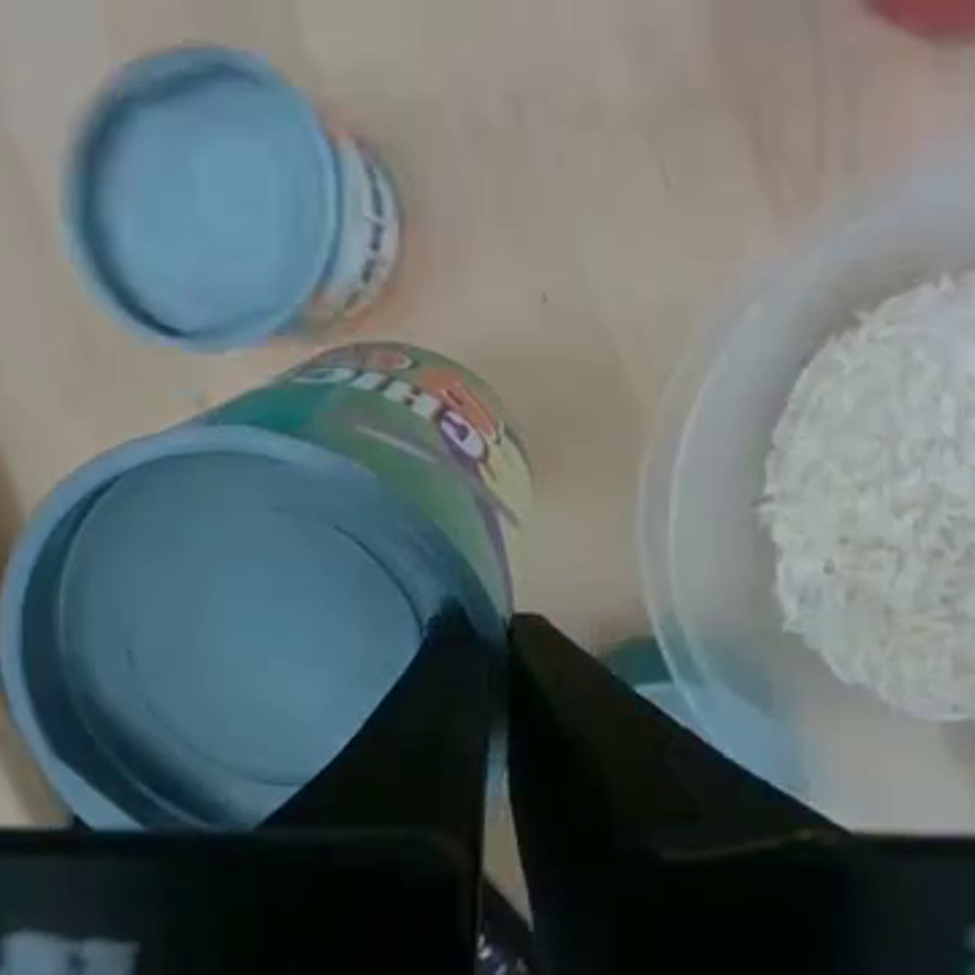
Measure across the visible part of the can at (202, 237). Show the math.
Actual size ≈ 6.3 cm
Edge pixels: (130, 326), (311, 106)
Size in pixels = √((311 − 130)² + (326 − 106)²) = 285 px
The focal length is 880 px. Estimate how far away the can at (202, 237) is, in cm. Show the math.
Depth = focal length × actual size ÷ size in pixels = 880 × 6.3 ÷ 285 = 19.5 cm
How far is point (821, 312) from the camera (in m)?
0.215
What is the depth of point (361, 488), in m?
0.101
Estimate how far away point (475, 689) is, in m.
0.083
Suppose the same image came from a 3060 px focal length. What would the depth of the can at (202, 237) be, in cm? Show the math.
Depth = focal length × actual size ÷ size in pixels = 3060 × 6.3 ÷ 285 = 67.6 cm
